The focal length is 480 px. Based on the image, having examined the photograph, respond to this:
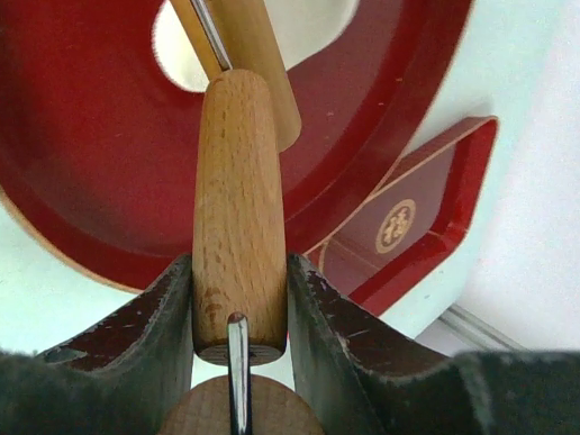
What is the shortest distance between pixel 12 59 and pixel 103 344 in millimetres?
130

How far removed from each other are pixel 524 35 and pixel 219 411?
0.481 metres

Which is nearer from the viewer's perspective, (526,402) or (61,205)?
(526,402)

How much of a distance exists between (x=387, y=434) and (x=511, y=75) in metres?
0.500

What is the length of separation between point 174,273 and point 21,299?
5.24 inches

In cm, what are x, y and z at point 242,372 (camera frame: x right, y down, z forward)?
(-0.9, 2.9, 9.1)

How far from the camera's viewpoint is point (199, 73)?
21.6 cm

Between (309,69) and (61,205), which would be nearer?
(61,205)

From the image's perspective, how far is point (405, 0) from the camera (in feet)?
1.002

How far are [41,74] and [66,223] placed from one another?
66mm

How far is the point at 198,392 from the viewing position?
0.296 ft

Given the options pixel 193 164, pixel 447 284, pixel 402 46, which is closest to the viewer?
pixel 193 164

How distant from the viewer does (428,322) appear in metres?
0.685

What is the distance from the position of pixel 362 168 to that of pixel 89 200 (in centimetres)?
19.0

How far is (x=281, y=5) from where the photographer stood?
21.4 cm

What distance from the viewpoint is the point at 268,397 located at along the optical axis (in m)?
0.091

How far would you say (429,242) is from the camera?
0.540 meters

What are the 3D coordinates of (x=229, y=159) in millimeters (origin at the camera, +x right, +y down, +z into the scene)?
(-17, -17, 137)

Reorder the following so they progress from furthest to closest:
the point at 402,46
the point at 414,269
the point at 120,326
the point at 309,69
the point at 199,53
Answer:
the point at 414,269 > the point at 402,46 > the point at 309,69 > the point at 199,53 > the point at 120,326

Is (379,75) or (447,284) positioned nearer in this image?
(379,75)

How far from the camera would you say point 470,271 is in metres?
0.708

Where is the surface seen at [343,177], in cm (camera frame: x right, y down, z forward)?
(3.6, -2.8, 33.7)

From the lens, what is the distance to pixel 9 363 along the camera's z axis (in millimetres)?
32
